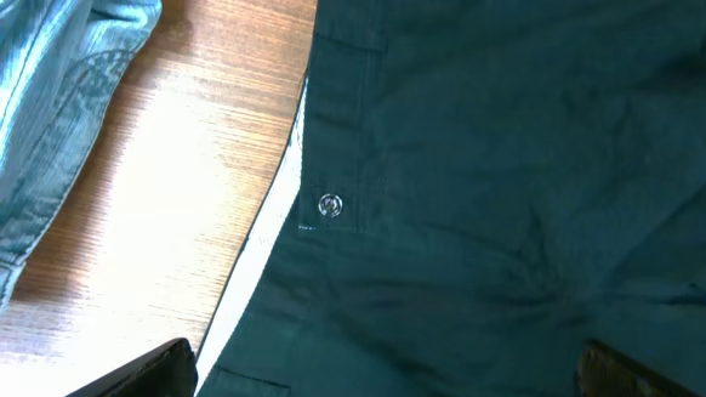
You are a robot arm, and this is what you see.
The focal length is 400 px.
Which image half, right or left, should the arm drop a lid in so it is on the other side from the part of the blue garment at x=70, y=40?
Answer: right
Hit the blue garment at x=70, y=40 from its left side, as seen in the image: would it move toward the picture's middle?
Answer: yes
